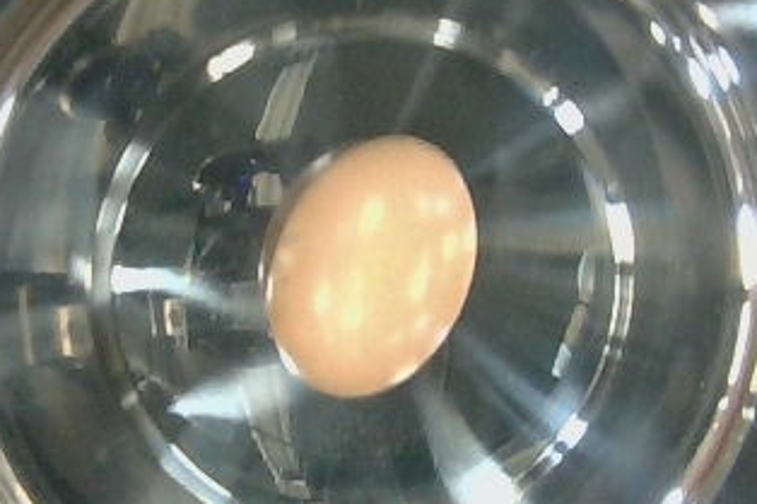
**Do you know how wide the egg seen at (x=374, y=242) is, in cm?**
4.8 cm

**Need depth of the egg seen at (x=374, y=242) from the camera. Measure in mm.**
244 mm

